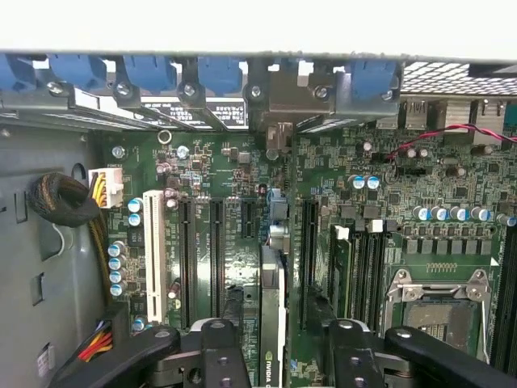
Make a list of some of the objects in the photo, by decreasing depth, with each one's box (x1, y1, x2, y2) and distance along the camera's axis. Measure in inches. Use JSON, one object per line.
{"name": "black expansion slot", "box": [490, 228, 517, 377], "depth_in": 9.1}
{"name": "green motherboard", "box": [103, 126, 517, 387], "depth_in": 8.5}
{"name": "black expansion slot", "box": [179, 198, 197, 328], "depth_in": 8.5}
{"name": "black expansion slot", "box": [210, 199, 225, 317], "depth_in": 8.3}
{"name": "blue silver capacitor", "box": [110, 281, 127, 297], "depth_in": 8.3}
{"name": "blue silver capacitor", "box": [109, 268, 126, 283], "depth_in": 8.3}
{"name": "blue silver capacitor", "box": [108, 255, 126, 271], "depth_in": 8.2}
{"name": "black expansion slot", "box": [241, 199, 257, 238], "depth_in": 8.2}
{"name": "blue silver capacitor", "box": [107, 241, 125, 257], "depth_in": 8.2}
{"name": "black expansion slot", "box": [300, 200, 319, 329], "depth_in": 8.2}
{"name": "blue silver capacitor", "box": [128, 213, 141, 226], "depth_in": 8.1}
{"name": "white expansion slot", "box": [143, 190, 167, 323], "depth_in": 7.8}
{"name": "white power connector", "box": [88, 168, 124, 209], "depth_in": 7.5}
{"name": "blue plastic latch", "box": [351, 60, 396, 100], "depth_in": 3.4}
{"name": "blue plastic latch", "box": [198, 57, 242, 96], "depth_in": 3.4}
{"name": "blue plastic latch", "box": [48, 54, 107, 91], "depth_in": 3.4}
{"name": "blue plastic latch", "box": [124, 55, 177, 93], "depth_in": 3.3}

